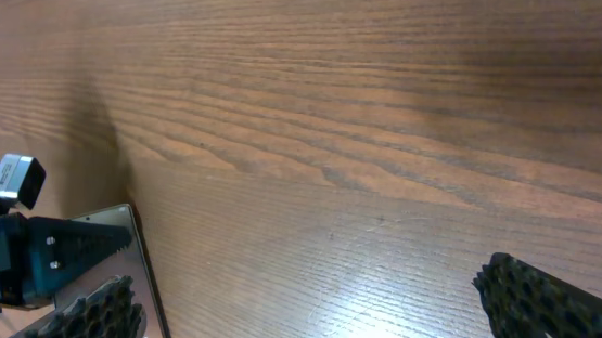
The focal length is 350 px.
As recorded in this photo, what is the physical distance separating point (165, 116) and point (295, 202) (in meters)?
0.167

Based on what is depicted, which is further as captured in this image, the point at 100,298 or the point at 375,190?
the point at 375,190

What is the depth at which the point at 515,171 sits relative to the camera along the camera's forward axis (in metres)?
0.210

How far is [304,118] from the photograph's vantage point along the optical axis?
275 mm

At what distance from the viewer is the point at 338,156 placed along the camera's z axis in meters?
0.260

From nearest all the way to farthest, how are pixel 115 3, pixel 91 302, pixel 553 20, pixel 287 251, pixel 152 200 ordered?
pixel 91 302
pixel 553 20
pixel 287 251
pixel 152 200
pixel 115 3

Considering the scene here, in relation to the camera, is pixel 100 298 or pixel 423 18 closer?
pixel 100 298

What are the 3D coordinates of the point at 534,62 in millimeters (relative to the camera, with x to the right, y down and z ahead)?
(139, -64, 211)

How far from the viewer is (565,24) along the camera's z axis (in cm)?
20.6

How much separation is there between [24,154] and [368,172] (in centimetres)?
45.8

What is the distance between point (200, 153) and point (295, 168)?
0.325 ft

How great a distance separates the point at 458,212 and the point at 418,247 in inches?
1.32

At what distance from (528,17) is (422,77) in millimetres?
69

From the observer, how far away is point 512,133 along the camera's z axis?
0.697 ft

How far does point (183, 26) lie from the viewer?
344mm

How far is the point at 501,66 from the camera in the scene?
0.219m

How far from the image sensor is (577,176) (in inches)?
7.75

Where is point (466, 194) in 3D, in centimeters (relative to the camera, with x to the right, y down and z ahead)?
(10.3, 1.6, 22.0)

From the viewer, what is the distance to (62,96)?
0.425 m

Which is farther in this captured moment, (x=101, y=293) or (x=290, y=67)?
(x=290, y=67)

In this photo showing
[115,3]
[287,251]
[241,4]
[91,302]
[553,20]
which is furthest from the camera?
[115,3]

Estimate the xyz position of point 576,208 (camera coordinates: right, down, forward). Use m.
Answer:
(0.152, 0.022, 0.196)

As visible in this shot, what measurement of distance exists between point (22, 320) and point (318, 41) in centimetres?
47.7
